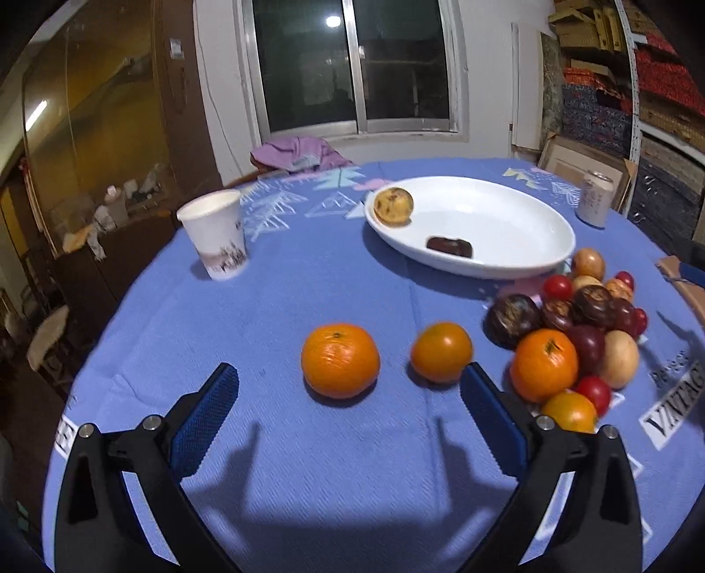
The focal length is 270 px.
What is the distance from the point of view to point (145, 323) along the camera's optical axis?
0.221 m

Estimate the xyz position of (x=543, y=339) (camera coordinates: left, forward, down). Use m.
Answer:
(-0.115, 0.127, 0.029)

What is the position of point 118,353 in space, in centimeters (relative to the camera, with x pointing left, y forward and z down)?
(22.4, 18.8, 6.1)

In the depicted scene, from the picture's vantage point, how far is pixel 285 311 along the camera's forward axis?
8.93 inches

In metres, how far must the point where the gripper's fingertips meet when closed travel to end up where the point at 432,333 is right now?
0.055

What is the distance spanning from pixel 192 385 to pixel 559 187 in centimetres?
72.0

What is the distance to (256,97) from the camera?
44.59 inches

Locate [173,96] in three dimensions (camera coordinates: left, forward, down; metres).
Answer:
(0.721, 0.723, -0.803)

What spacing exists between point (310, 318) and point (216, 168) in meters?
1.391

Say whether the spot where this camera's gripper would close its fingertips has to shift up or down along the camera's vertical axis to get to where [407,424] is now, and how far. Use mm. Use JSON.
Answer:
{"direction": "down", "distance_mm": 42}

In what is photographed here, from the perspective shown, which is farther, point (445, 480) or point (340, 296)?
point (340, 296)

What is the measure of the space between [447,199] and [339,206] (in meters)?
0.163

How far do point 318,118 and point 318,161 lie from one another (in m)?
0.516

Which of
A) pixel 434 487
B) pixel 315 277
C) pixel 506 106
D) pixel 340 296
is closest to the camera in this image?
pixel 434 487

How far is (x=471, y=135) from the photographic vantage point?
1.212 meters

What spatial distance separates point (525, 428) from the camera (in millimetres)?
60

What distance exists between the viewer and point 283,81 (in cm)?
112.7

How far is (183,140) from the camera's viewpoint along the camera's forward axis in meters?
0.892

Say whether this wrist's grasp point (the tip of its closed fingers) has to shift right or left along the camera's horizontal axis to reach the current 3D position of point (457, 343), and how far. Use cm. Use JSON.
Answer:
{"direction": "right", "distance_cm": 6.2}

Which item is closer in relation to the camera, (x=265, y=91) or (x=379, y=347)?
(x=379, y=347)

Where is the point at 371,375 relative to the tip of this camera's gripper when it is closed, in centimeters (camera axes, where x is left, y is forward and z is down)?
(-1.3, 1.6, 1.3)

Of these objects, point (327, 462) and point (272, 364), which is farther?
point (272, 364)

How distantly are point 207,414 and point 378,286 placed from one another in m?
0.186

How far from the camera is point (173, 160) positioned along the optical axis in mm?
843

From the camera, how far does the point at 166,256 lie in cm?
33.2

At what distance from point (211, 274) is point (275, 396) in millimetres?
179

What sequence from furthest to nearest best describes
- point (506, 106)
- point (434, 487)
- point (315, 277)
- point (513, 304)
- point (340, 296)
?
point (506, 106), point (315, 277), point (340, 296), point (513, 304), point (434, 487)
